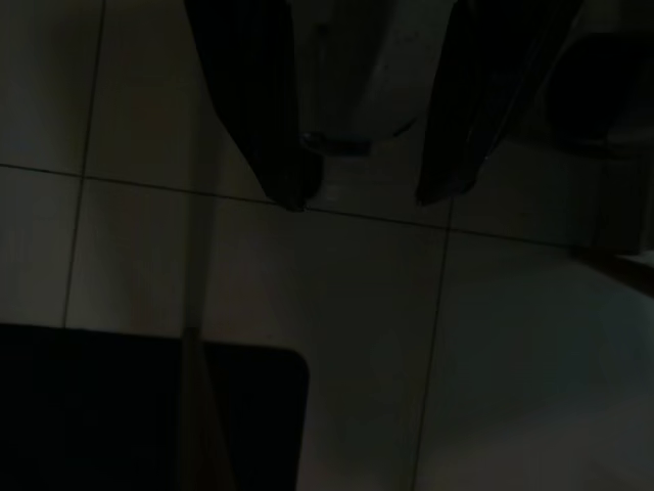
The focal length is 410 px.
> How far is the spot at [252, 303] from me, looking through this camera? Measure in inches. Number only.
25.5
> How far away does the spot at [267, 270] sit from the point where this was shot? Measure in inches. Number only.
25.6
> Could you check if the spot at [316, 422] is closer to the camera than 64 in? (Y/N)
Y
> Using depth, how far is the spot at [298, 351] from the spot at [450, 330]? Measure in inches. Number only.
10.2
